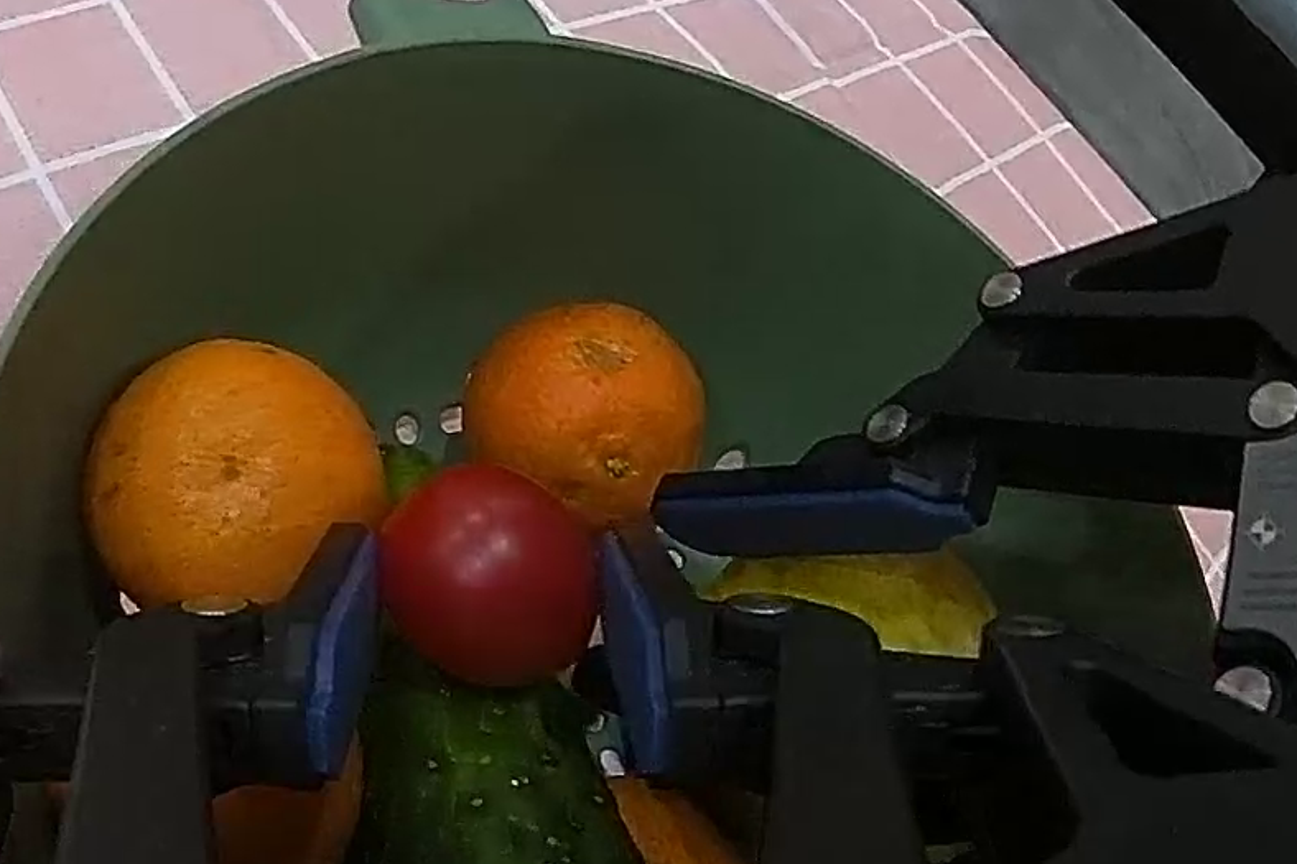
Should a gripper that must stay clear of the large orange located at (237, 471) avoid moving right from the cucumber, as seen by the camera?
(1) yes (2) no

(2)

Which side of the large orange located at (237, 471) would I tap, right or left as seen in the image, to move it farther from the red tomato located at (488, 570)?
(1) right (2) left

(1)

Taking image rows numbered from the top, is the row of the cucumber minus the row of the red tomato located at (488, 570) positive or negative?
(1) negative (2) positive

(2)

